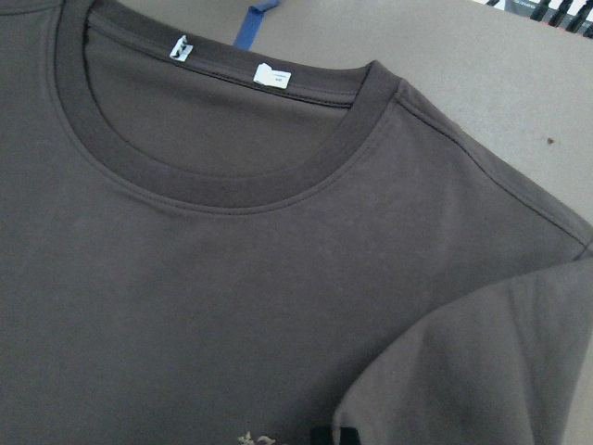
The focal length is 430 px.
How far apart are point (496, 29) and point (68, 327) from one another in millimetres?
298

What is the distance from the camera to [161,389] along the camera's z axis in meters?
0.200

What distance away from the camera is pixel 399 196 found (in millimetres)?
234

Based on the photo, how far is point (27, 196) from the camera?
22.3cm

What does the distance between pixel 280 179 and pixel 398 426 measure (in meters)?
0.134

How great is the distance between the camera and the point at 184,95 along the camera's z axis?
243 mm

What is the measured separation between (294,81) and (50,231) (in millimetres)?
155

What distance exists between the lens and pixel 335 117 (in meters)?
0.245

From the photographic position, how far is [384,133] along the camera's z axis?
9.59 inches

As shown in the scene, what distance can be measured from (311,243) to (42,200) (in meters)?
0.142

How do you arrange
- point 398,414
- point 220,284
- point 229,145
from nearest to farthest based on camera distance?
point 398,414
point 220,284
point 229,145

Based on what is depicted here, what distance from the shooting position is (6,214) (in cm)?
22.0

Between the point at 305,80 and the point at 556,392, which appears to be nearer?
the point at 556,392

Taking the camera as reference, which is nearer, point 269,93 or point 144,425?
point 144,425

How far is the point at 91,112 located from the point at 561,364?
0.918 ft

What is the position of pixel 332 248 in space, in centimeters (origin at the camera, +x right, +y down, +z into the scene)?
(1.8, 1.4, 22.3)

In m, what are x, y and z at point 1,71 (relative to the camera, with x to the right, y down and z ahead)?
(-0.168, -0.085, 0.242)

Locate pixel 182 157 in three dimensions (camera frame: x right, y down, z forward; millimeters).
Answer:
(-63, -35, 234)

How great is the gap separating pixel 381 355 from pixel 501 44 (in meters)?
0.205

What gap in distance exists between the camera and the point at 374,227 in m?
0.228

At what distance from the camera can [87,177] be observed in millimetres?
227

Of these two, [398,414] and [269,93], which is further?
[269,93]

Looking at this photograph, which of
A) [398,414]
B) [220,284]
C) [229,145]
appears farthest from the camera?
[229,145]
